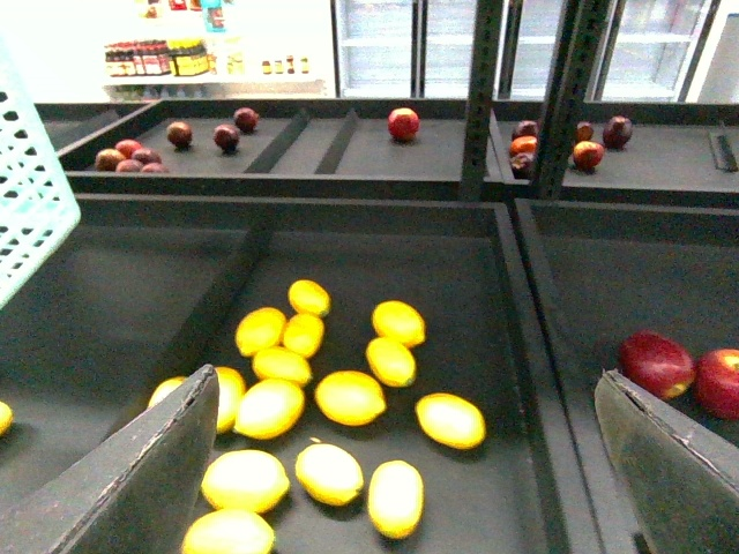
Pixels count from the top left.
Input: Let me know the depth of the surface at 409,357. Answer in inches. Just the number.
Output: 25.3
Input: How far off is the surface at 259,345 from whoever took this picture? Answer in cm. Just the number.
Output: 67.2
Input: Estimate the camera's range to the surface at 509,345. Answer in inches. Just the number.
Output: 27.1
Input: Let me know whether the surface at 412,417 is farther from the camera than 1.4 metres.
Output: Nope.
